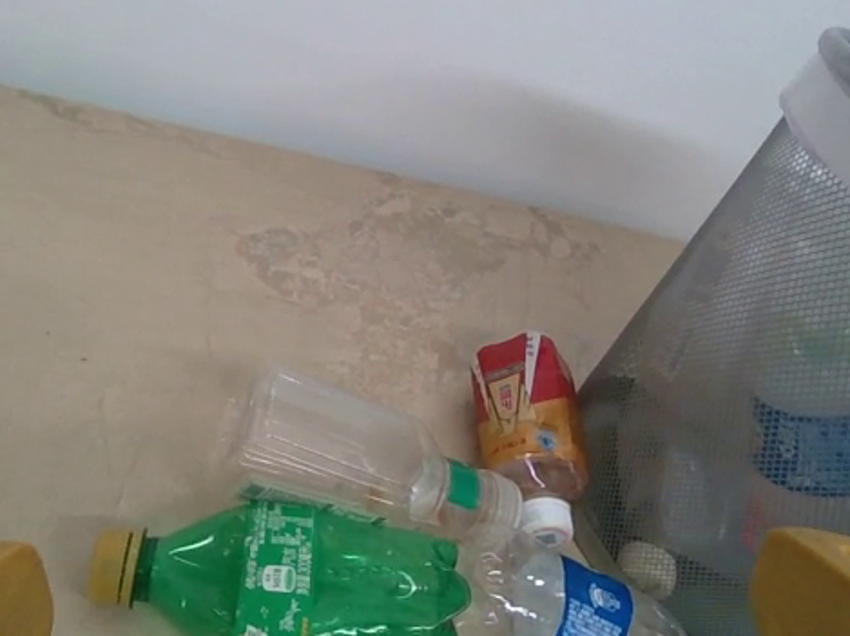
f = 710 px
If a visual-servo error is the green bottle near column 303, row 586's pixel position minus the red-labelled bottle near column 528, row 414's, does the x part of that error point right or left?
Left.

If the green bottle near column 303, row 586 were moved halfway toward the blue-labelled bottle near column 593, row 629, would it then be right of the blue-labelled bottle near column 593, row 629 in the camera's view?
No.

